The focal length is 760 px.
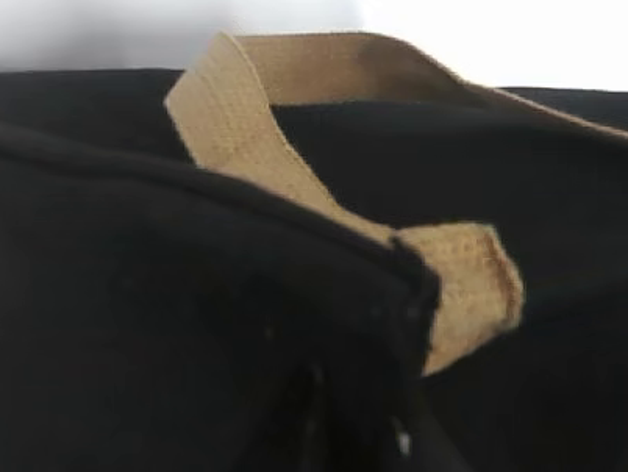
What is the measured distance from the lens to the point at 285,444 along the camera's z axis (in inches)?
3.53

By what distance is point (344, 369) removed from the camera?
9.6 cm

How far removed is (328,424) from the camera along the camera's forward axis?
9.6 cm

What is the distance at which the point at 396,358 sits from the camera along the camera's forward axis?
3.59 inches

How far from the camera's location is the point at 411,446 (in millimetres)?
90
